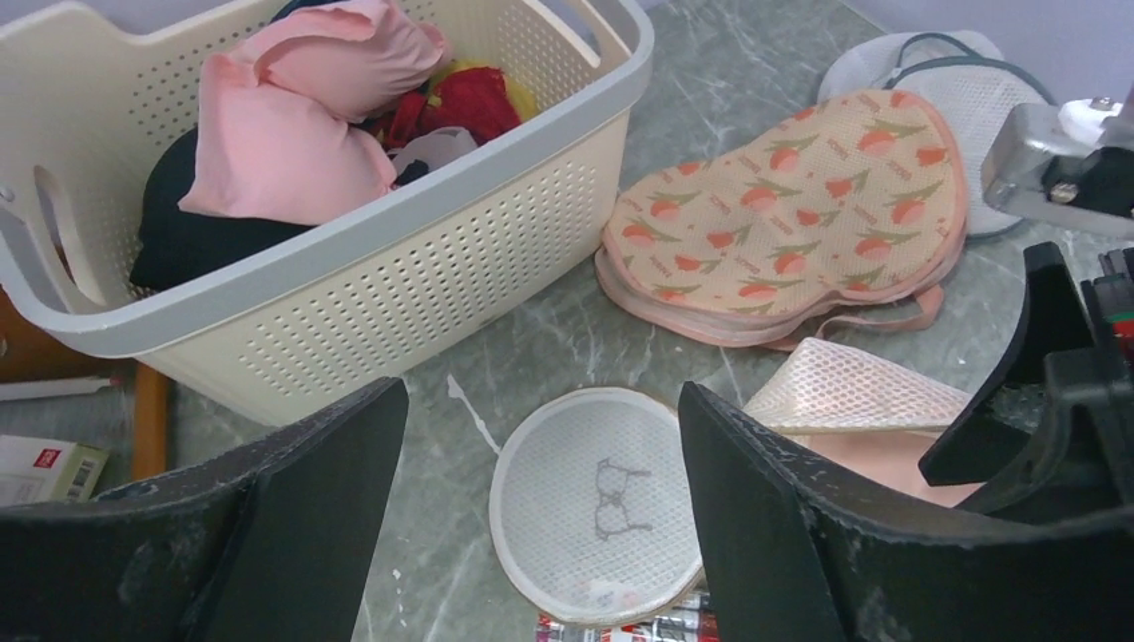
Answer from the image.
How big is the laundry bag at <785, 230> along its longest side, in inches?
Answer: Tip to tip, the laundry bag at <785, 230> measures about 12.1 in.
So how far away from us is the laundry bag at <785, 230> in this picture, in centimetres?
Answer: The estimated depth of the laundry bag at <785, 230> from the camera is 48.7 cm.
